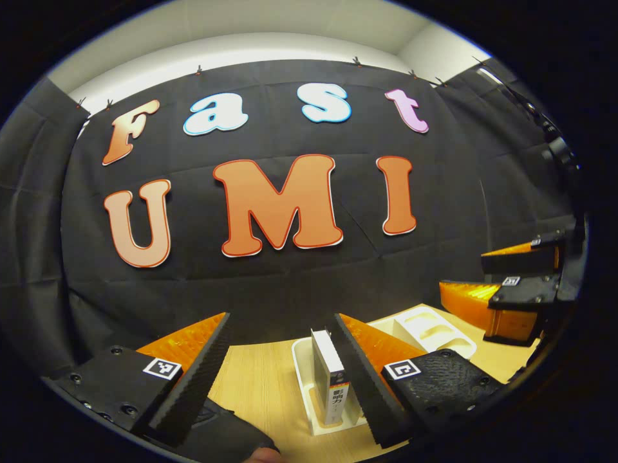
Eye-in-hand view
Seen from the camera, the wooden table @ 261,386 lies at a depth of 40 cm.
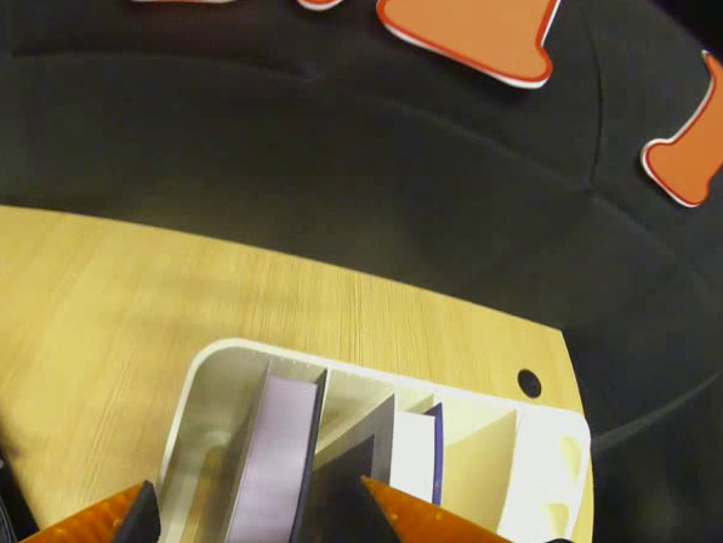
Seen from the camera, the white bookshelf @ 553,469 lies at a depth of 26 cm.
